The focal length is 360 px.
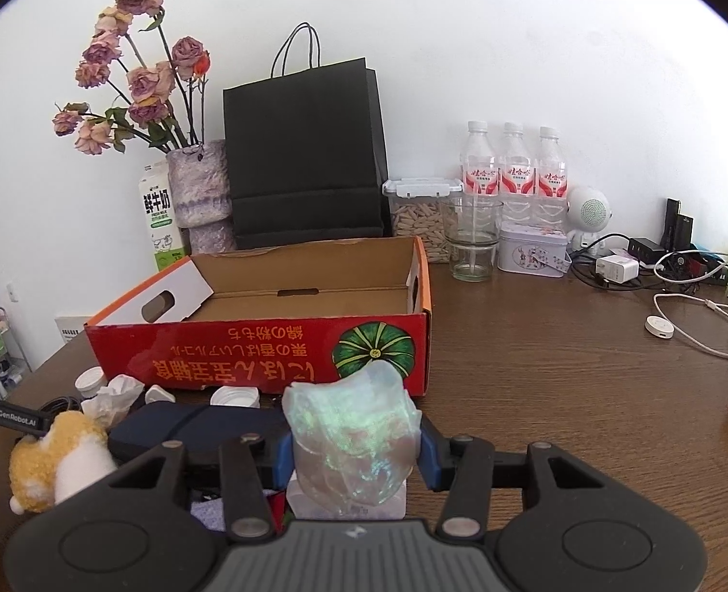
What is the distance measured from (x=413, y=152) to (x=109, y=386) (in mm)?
567

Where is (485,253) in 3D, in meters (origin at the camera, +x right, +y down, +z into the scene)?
(0.167, -0.061, 0.472)

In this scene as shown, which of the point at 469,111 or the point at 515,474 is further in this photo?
the point at 469,111

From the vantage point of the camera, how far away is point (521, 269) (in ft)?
1.63

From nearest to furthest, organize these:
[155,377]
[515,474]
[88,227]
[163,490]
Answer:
1. [163,490]
2. [515,474]
3. [155,377]
4. [88,227]

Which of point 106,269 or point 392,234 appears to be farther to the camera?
point 106,269

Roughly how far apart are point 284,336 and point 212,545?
0.691ft

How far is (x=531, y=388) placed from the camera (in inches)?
10.59

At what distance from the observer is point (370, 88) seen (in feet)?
1.56

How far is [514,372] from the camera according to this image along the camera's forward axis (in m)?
0.29

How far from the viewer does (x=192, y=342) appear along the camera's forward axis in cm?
26.2

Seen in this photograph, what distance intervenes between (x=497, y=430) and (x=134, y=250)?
0.91m

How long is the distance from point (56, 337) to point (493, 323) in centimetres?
153.2

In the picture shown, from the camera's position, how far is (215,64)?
0.57 meters

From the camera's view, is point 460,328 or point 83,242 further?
point 83,242

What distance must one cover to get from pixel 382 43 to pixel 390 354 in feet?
1.83

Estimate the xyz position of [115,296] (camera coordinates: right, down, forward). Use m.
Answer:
(-0.726, -0.020, 0.868)

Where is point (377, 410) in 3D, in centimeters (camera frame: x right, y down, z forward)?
(0.5, 3.9, 11.7)

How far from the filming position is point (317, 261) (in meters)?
0.47

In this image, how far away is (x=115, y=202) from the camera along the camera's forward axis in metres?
0.74

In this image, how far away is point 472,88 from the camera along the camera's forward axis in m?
0.52

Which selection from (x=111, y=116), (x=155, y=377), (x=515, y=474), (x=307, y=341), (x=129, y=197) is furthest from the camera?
(x=129, y=197)

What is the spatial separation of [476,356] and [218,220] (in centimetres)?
49.5
